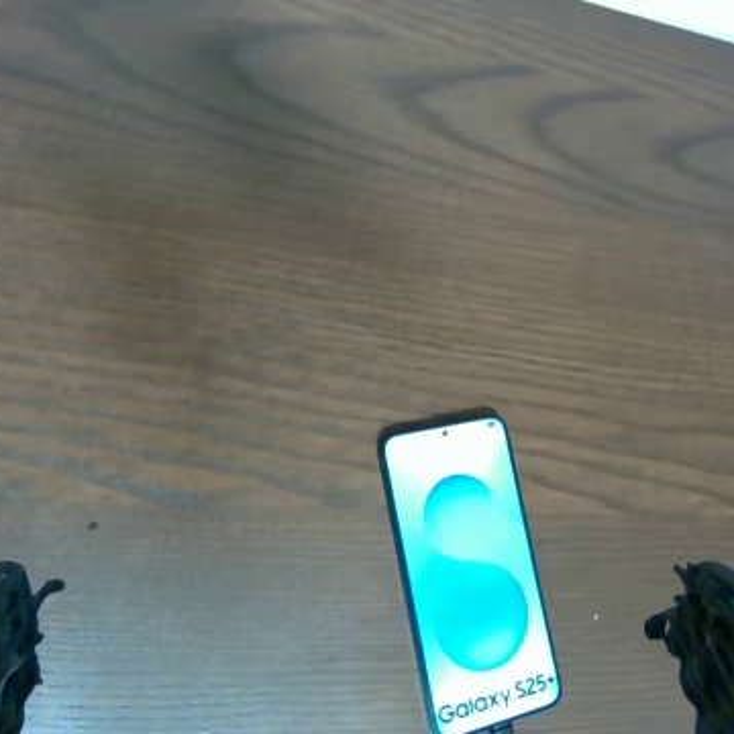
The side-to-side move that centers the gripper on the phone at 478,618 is 6.7 centimetres right.
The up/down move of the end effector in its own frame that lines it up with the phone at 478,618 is 19.7 centimetres down.
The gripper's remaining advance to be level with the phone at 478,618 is 18.1 centimetres.
